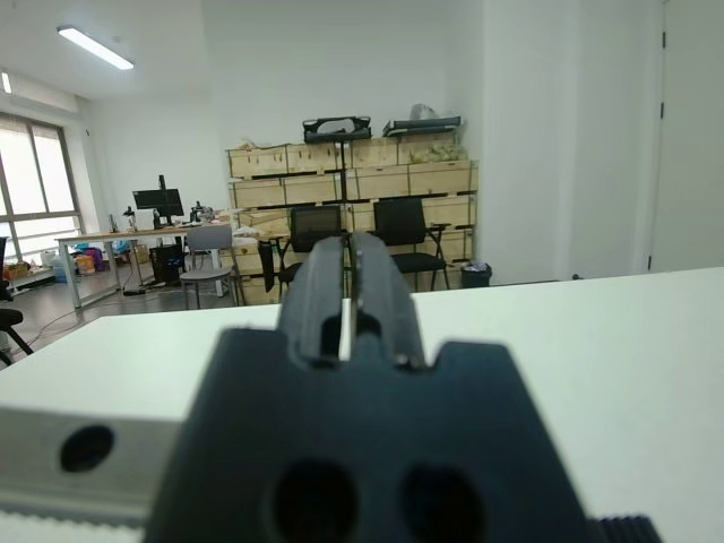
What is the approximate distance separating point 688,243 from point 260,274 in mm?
2880

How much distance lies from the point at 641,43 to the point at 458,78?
1.187 meters

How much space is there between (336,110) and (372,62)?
1.571 feet

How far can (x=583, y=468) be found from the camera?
229 millimetres

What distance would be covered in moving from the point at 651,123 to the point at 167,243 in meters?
4.152

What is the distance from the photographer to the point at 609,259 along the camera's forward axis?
247.2 centimetres

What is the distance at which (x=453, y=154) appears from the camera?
266.9 cm

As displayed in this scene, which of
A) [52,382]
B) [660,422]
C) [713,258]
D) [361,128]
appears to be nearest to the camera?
[660,422]

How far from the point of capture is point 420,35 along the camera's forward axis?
8.996ft

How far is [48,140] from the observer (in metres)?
4.433

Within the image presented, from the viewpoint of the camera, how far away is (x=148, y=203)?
331.5 cm

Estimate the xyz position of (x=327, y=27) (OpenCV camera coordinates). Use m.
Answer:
(-0.147, -2.018, 2.721)

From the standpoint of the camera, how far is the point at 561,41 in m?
2.197

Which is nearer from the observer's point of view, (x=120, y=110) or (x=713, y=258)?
(x=713, y=258)

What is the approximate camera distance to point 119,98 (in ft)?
13.575

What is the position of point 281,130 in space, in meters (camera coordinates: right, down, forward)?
(-0.560, -1.246, 2.901)

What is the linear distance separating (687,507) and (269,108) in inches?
126.62

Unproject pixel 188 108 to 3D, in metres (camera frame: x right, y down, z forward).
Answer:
(-1.933, -2.041, 4.094)

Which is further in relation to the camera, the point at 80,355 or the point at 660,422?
the point at 80,355

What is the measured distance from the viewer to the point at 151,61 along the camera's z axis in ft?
11.766

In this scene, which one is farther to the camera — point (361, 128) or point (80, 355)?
point (361, 128)

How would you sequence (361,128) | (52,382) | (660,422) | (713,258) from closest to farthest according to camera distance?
(660,422)
(52,382)
(713,258)
(361,128)

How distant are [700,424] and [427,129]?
269.4cm
